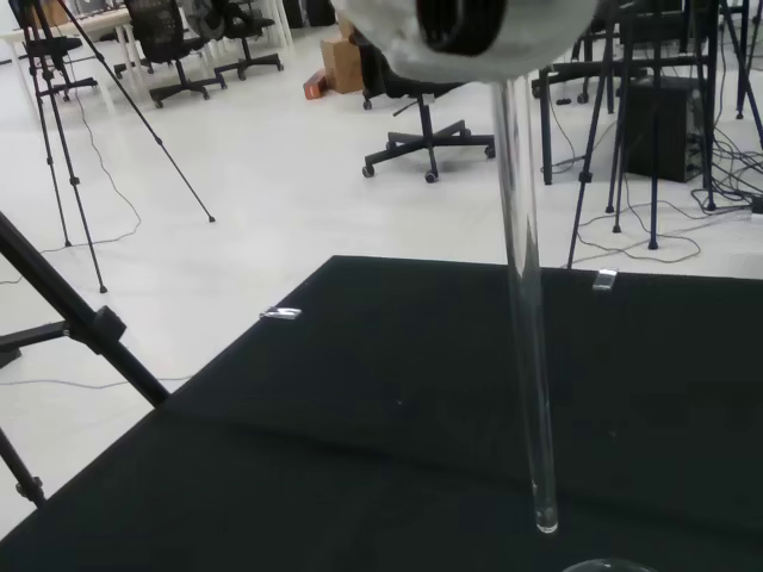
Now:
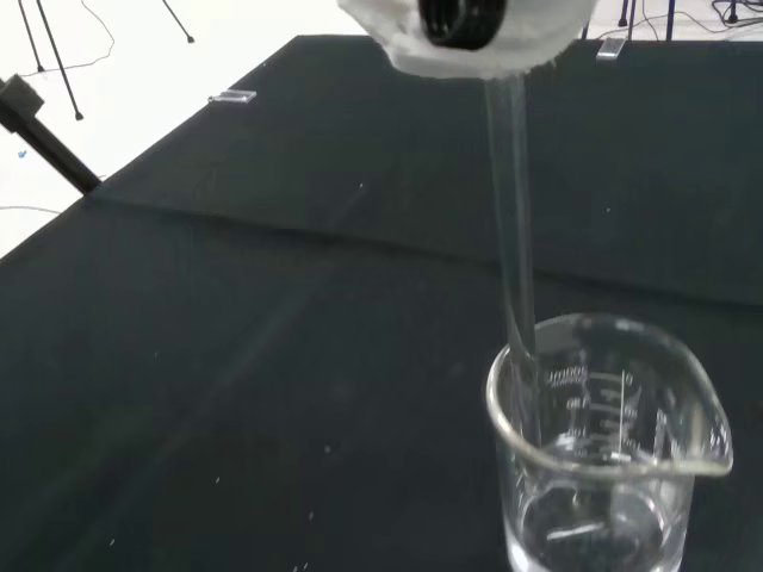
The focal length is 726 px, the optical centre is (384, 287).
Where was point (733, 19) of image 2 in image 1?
[712, 207]
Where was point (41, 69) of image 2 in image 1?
[68, 244]
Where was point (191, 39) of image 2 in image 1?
[212, 219]
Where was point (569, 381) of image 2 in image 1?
out of view
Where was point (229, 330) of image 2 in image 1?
[293, 545]
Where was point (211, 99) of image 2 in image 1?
[262, 315]
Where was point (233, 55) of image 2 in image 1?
[251, 234]
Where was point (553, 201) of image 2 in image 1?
[567, 425]
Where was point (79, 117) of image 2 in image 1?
[103, 290]
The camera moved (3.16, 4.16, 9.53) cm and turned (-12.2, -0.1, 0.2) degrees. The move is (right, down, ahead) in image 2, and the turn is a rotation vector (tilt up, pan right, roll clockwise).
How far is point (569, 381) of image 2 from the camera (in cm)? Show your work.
Match in image 1: out of view, so can't triangulate
Depth: about 26.5 cm
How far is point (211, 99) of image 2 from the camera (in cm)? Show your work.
Match in image 1: (262, 315)
Lens distortion: small
With the camera's turn undone = (262, 315) rotated by (12.2, 0.1, -0.2) degrees = (261, 160)
Parallax in y = 160 - 99 = 61 px
Pixels from centre = 160 - 287 = -127 px
Depth = (focal length * move down - pixels from centre * move ahead) / parallax = (726 * 4.16 - (-127) * 9.53) / 61 = (3020.16 - (-1210.31)) / 61 = 4230.47 / 61 = 69.4 cm
